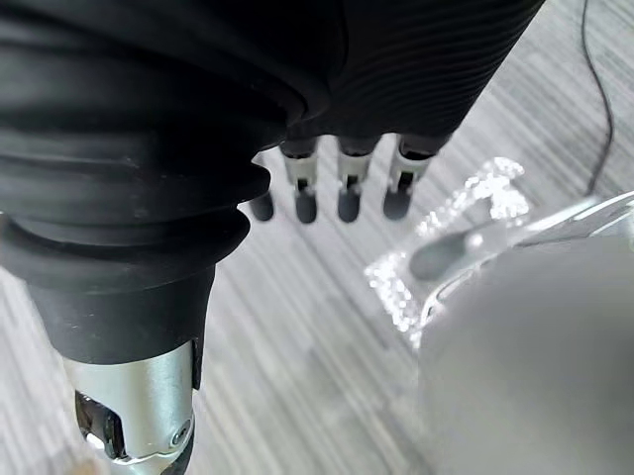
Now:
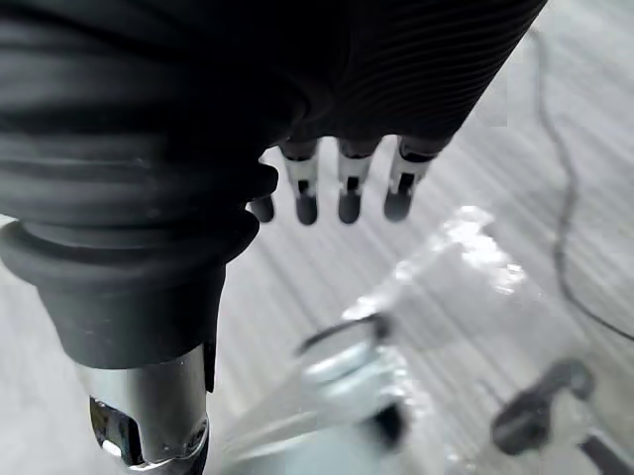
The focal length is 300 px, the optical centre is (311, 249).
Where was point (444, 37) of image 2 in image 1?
on the gripper
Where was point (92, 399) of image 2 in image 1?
on the gripper
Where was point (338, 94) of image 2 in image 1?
on the gripper
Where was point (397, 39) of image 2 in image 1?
on the gripper
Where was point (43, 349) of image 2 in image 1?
hidden
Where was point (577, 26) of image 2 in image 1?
out of view
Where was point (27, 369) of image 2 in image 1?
hidden
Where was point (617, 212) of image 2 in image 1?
out of view
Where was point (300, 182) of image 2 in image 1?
on the gripper
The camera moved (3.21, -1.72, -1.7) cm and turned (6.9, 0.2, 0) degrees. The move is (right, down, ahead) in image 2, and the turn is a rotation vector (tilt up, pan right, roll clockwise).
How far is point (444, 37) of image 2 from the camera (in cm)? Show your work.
Match in image 1: it moves with the camera, so can't triangulate
Estimated depth ≈ 6.1 cm
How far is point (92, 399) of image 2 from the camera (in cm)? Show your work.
Match in image 1: it moves with the camera, so can't triangulate
Estimated depth ≈ 7.8 cm
